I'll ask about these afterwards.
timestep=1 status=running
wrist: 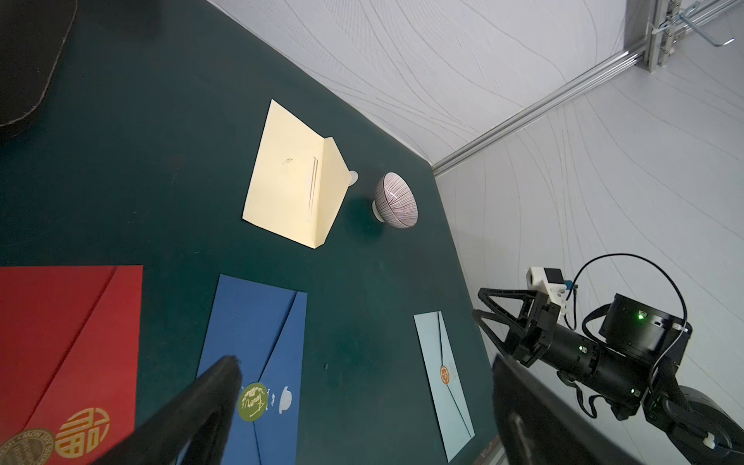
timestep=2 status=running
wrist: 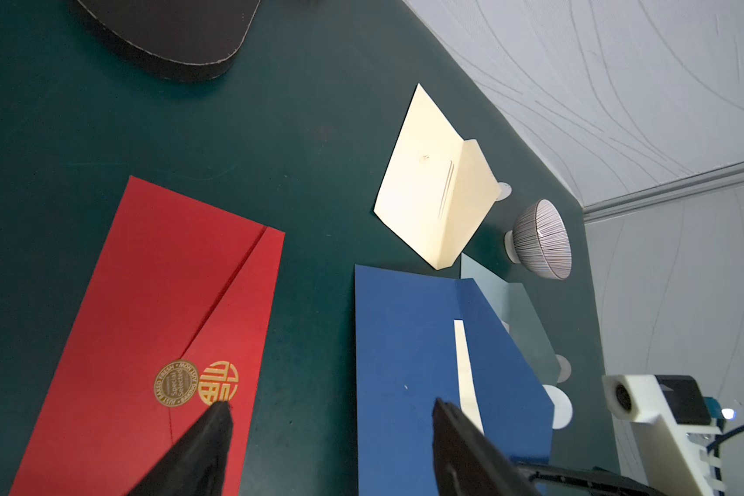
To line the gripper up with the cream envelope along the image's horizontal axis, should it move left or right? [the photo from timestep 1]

Left

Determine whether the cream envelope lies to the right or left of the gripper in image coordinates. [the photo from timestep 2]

Right

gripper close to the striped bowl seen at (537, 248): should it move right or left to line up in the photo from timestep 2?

Right

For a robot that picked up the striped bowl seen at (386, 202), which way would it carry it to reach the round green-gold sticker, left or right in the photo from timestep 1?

Left

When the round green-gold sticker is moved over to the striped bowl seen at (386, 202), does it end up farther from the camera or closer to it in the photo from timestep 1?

Farther

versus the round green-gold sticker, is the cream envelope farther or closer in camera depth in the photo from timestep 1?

Farther

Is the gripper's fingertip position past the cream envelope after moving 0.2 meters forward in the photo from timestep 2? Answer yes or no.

No

